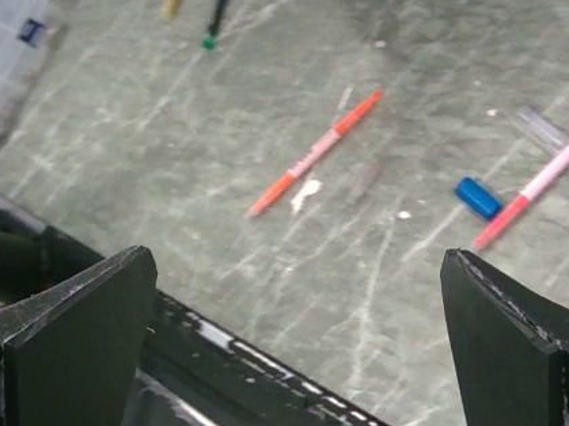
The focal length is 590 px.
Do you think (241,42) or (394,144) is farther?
(241,42)

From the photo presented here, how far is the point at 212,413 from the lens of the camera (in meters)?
0.452

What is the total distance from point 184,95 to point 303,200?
17.1 cm

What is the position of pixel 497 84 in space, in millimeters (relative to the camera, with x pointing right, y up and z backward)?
(151, 91, -404)

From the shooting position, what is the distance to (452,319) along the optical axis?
5.34 inches

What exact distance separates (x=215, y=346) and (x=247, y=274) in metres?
0.061

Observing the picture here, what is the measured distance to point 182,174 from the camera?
0.526 m

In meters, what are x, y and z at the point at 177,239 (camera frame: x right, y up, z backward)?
(-0.091, -0.022, -0.512)

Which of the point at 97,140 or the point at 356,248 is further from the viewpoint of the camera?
the point at 97,140

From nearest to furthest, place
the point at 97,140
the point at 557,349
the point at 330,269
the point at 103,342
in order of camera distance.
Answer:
the point at 557,349
the point at 103,342
the point at 330,269
the point at 97,140

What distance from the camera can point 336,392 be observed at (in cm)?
41.1

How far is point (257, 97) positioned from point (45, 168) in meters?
0.255

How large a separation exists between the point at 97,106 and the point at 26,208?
0.128m

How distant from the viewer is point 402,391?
388mm

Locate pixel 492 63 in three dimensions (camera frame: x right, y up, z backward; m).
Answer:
(0.149, 0.108, -0.410)

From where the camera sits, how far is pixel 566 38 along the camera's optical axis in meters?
0.388

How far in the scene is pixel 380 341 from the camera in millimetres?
404

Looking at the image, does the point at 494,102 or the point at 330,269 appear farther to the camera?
the point at 330,269

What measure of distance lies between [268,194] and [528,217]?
197mm

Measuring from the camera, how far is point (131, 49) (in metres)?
0.600

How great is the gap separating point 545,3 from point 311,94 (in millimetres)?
188

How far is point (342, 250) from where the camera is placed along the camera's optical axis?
43.4cm

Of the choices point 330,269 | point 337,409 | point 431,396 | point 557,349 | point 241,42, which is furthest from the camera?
point 241,42
